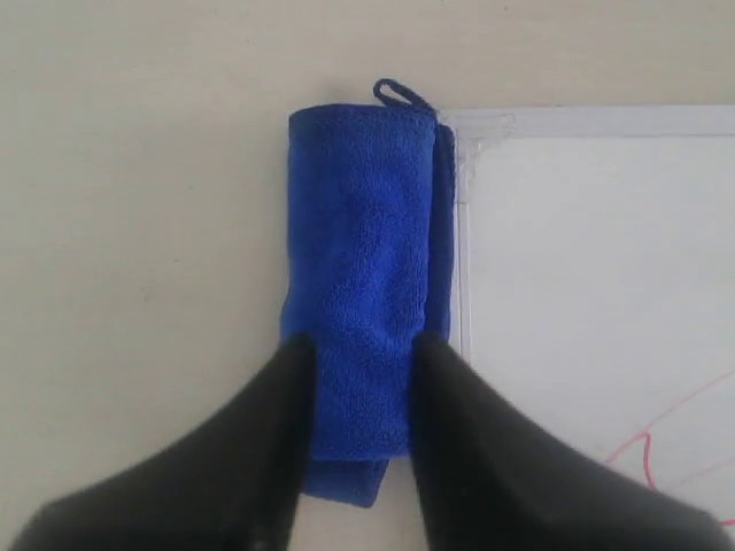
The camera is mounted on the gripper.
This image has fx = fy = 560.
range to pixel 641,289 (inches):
10
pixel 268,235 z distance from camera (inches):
11
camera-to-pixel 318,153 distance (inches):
9
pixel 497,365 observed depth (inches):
10
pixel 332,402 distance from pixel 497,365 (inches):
3
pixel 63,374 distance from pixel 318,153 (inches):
6
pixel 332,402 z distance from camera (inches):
9
